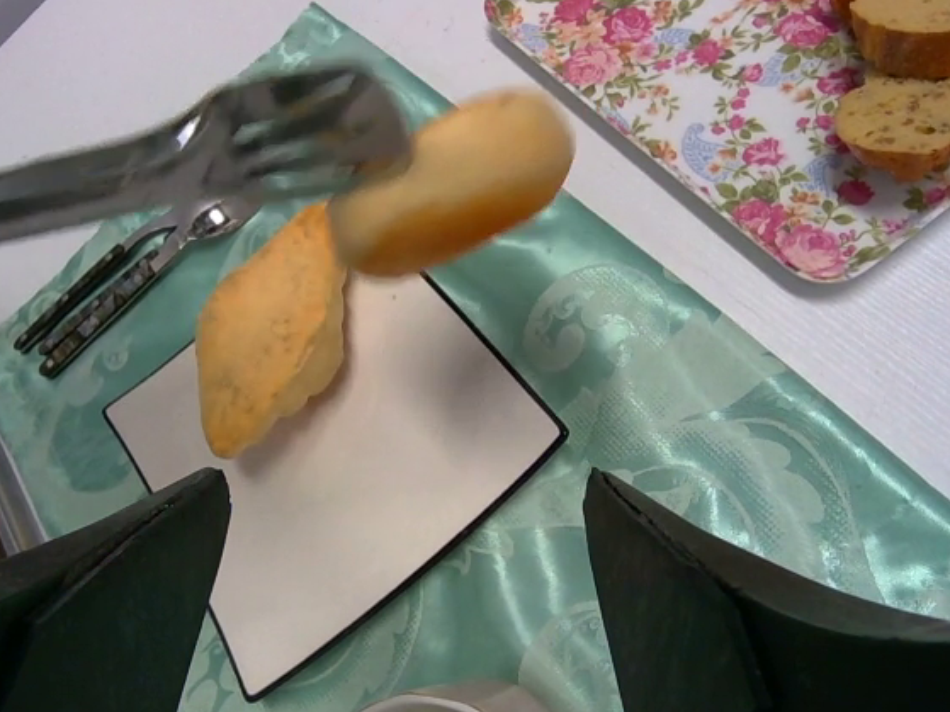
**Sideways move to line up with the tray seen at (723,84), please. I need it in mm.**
167 mm to the right

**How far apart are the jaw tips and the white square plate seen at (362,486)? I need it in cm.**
21.9 cm

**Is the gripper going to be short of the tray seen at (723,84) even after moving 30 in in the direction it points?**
no

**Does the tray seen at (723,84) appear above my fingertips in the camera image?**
yes

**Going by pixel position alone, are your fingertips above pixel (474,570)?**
yes

